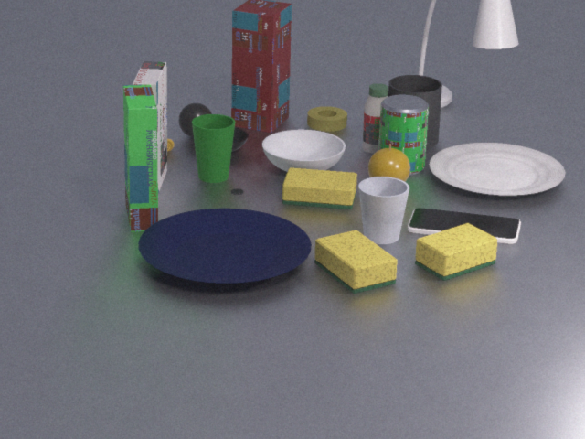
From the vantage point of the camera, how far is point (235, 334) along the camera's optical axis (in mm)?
2049

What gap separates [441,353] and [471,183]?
53.5cm

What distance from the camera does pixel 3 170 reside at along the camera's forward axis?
2.507 m

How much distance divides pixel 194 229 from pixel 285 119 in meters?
0.475

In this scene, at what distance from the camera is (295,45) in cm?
309.0

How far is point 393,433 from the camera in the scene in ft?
6.052

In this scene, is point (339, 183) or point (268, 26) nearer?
point (339, 183)

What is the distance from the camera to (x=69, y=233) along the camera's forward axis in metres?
2.306

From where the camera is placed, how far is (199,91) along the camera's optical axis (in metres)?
2.845

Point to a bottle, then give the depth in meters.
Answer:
(373, 117), 2.582 meters

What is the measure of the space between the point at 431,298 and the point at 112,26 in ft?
4.079

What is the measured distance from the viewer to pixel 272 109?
2663mm

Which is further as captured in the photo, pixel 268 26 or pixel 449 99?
pixel 449 99

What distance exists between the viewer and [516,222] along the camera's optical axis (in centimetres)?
235.7

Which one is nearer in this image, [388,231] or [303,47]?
[388,231]

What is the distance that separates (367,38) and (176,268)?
1.075m

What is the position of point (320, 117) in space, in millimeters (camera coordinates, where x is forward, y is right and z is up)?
(2693, 46, 169)

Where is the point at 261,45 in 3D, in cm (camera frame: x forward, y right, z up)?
(262.0, -5.0, 28.2)
